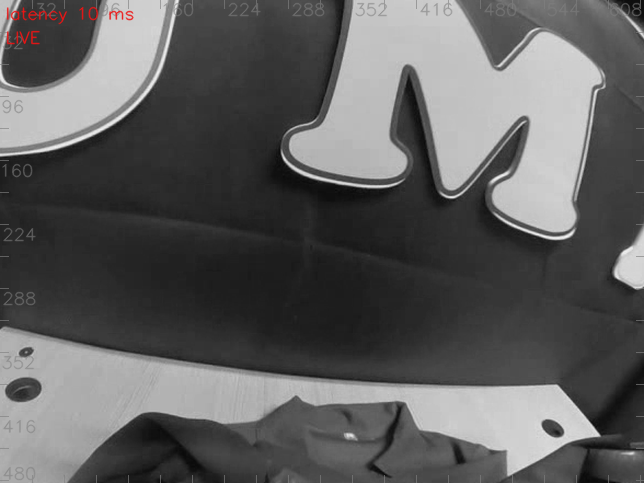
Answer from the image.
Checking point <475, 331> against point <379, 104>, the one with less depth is point <379, 104>.
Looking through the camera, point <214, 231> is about 32.8 centimeters away.
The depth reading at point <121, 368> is 39.6 centimeters.
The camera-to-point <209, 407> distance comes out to 37.0 centimeters.
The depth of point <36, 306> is 34.8 centimeters.
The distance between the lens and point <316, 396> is 43.5 centimeters.
